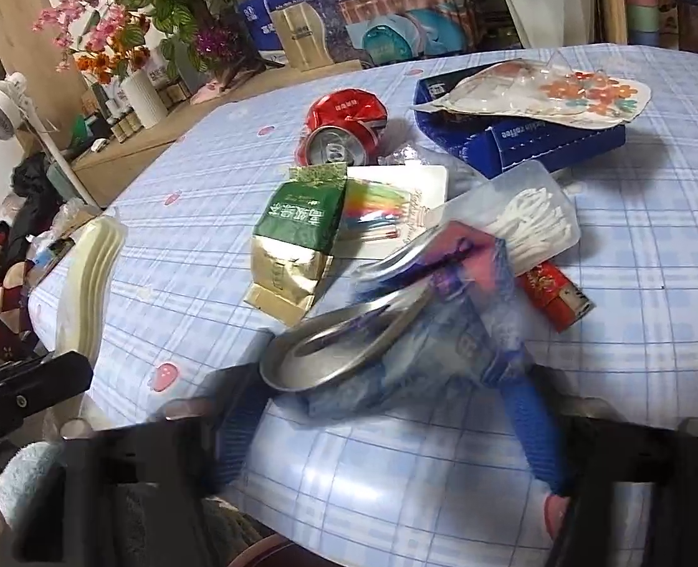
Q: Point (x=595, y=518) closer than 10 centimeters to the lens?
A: Yes
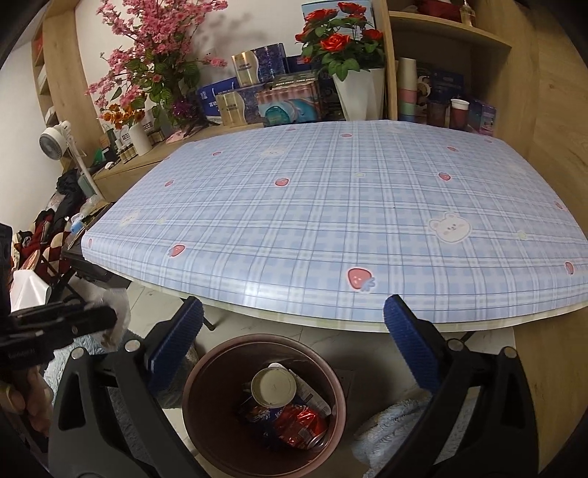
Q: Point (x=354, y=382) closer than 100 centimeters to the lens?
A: Yes
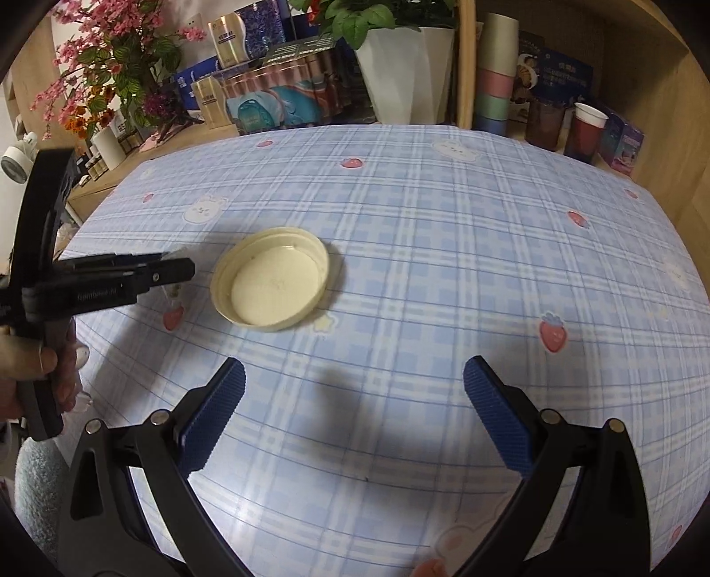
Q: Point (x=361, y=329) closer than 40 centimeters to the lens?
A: Yes
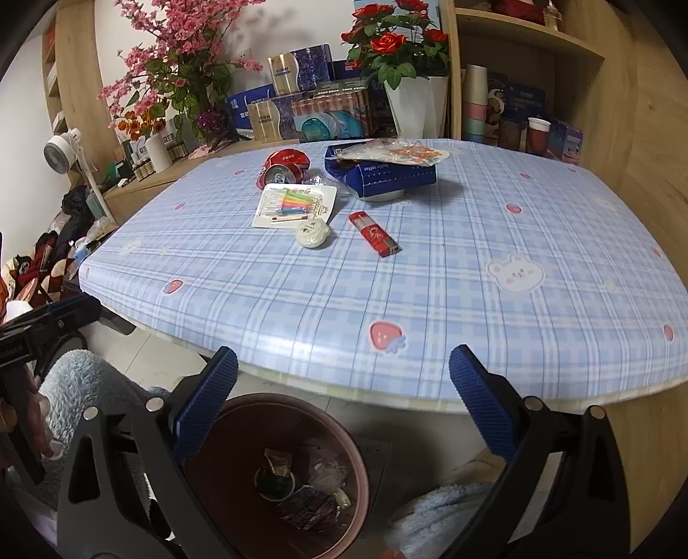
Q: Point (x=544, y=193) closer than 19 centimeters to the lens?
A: No
